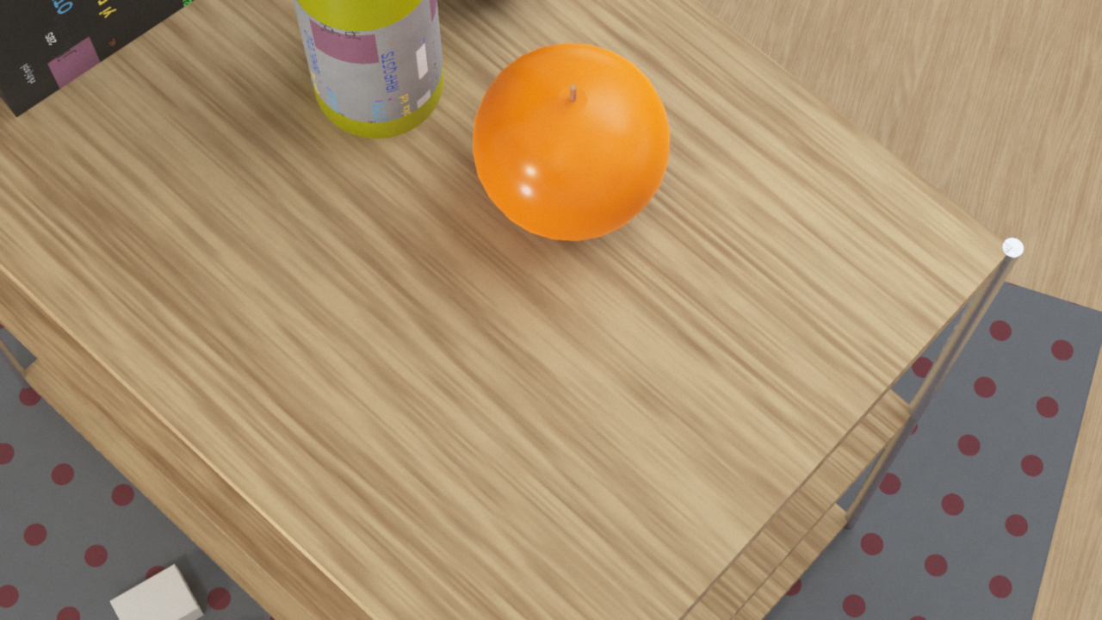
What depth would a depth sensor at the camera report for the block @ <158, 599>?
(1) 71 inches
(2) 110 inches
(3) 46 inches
3

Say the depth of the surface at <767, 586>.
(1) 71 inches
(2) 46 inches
2

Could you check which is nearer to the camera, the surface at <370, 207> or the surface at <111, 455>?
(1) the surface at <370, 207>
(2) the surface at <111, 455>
1

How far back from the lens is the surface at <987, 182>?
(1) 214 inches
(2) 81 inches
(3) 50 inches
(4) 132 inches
2

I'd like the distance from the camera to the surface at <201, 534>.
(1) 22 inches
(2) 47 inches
2

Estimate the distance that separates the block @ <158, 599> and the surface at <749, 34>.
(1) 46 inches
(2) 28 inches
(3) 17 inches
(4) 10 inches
1

